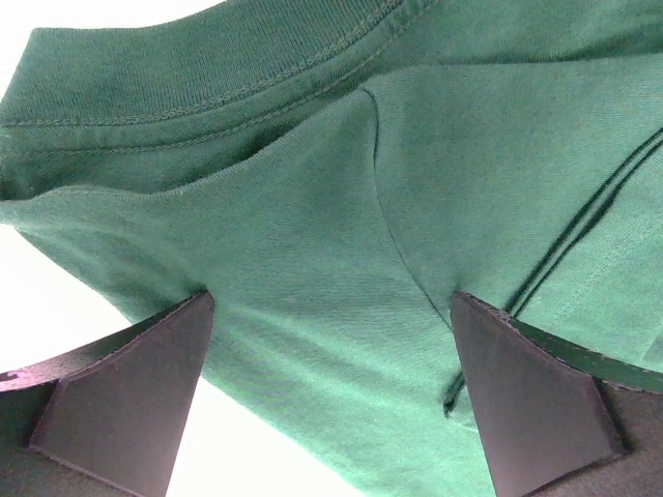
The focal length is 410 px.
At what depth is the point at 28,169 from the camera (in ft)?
0.409

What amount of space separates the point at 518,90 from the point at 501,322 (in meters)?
0.071

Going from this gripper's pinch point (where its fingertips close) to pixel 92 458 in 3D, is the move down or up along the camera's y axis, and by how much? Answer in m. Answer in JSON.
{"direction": "down", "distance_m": 0.022}

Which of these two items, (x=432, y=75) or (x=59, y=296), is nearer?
(x=432, y=75)

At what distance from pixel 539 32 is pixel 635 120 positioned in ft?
0.139

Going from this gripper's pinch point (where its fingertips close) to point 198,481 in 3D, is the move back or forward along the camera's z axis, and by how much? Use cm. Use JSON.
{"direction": "forward", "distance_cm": 5.2}

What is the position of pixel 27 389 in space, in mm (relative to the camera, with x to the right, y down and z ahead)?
(-46, 21, 63)

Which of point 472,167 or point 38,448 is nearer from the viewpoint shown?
point 38,448

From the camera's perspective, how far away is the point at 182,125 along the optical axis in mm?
123

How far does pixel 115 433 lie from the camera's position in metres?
0.084

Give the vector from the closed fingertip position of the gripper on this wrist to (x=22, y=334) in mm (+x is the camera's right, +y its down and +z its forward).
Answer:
(-112, 14, 2)

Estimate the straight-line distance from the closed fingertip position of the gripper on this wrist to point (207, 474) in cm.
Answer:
12.1

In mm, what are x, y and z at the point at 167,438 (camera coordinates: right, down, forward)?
(-42, 51, 110)

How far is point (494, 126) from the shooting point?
4.86 inches

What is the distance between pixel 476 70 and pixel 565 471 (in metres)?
0.106

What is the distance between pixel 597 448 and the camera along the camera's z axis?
0.063 m

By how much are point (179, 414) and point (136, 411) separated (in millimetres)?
28

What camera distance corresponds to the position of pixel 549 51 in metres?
0.117

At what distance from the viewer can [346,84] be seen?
0.123 meters

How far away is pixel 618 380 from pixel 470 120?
0.281ft

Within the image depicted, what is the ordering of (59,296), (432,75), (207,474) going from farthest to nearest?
(207,474) → (59,296) → (432,75)

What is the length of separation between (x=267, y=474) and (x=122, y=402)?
14.5cm

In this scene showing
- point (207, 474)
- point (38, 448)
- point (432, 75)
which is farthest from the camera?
point (207, 474)

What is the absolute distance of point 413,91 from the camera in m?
0.119

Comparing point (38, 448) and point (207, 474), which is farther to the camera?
point (207, 474)

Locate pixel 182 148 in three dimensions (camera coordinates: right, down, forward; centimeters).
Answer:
(-4.3, -3.3, 12.6)

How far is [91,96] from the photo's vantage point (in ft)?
0.392
